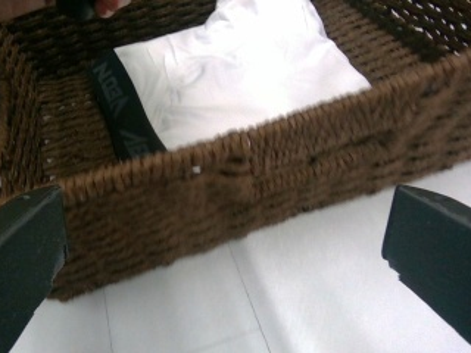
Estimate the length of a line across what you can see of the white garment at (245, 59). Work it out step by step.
True size ≈ 18.8 cm
Endpoints: (139, 95), (323, 33)
Size in the image = √((323 - 139)² + (95 - 33)²) = 194 px
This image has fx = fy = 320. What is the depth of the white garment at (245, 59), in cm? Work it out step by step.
Depth = focal length · true size / size in the image = 320 · 18.8 / 194 = 31.0 cm
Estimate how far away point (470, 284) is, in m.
0.066
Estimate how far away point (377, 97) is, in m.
0.140
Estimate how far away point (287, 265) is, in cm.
20.6
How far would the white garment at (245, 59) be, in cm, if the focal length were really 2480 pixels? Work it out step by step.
Depth = focal length · true size / size in the image = 2480 · 18.8 / 194 = 240.3 cm
